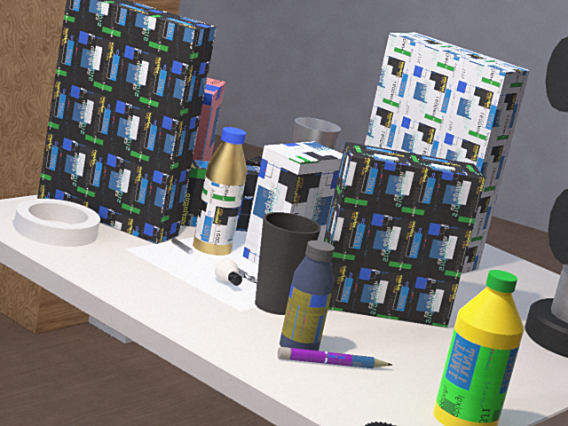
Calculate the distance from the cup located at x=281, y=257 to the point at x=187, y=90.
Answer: It's about 26 centimetres.
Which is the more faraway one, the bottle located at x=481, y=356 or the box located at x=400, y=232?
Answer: It would be the box.
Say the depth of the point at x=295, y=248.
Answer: I'd say 154 centimetres.
